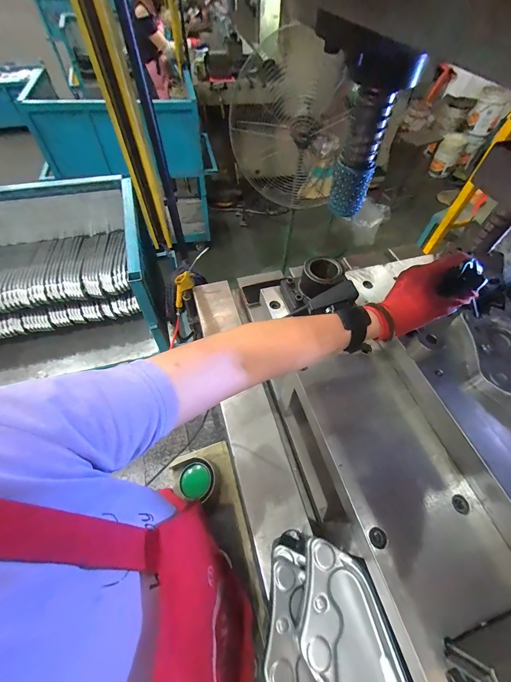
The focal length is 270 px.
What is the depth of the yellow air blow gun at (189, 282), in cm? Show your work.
Edges: (208, 246), (174, 306)
True span: about 21.0 cm
Apparent span = sqrt((208 - 174)^2 + (306 - 246)^2) = 69 px
Distance = focal length * true span / apparent span = 270 * 21.0 / 69 = 82.2 cm
